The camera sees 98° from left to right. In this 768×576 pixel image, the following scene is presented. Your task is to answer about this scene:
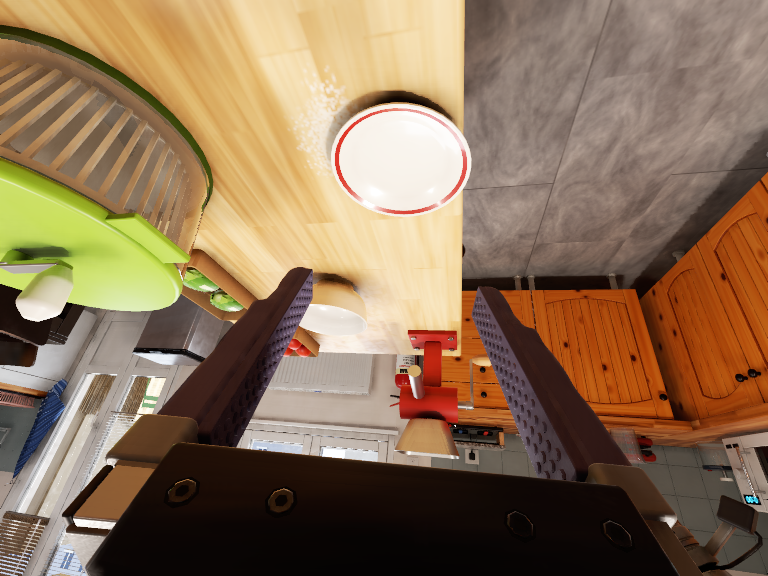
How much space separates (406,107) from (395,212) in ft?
0.432

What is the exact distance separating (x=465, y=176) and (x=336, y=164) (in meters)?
0.132

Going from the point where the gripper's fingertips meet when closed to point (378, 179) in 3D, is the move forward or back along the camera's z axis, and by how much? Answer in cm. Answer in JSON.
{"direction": "forward", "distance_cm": 20.4}

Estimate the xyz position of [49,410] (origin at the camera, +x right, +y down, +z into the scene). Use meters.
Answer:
(-2.833, 1.037, 2.839)

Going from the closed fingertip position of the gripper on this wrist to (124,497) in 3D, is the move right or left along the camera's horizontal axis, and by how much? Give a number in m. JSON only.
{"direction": "left", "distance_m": 0.050}

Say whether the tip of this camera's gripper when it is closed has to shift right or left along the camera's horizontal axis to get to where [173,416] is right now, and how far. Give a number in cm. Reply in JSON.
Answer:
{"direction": "left", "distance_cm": 5.1}

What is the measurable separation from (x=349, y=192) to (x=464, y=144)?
13.3 cm

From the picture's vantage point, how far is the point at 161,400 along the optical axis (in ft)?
9.169

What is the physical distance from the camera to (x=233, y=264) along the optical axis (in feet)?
1.901

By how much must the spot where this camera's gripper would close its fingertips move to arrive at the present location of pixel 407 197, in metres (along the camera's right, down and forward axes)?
(0.022, -0.107, 0.218)

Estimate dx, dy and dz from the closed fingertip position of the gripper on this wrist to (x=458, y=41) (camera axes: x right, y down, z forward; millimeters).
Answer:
(51, -188, 84)

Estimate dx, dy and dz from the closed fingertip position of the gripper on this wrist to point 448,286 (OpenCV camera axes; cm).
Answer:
(10.6, -0.5, 40.8)

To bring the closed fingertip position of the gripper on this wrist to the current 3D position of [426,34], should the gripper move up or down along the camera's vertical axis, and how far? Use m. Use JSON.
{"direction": "up", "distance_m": 0.191}

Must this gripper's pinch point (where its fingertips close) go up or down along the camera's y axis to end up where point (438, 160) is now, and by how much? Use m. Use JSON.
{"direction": "up", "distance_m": 0.132}

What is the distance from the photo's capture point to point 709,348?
1.443 meters

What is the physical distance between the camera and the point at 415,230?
45.2 centimetres

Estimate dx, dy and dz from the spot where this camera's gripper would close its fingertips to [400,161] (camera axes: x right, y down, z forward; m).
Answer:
(0.012, -0.133, 0.180)

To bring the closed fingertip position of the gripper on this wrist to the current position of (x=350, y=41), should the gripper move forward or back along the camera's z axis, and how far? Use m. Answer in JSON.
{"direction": "forward", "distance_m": 0.091}

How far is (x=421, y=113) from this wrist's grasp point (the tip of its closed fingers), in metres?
0.193

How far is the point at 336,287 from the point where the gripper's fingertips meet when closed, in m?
0.395
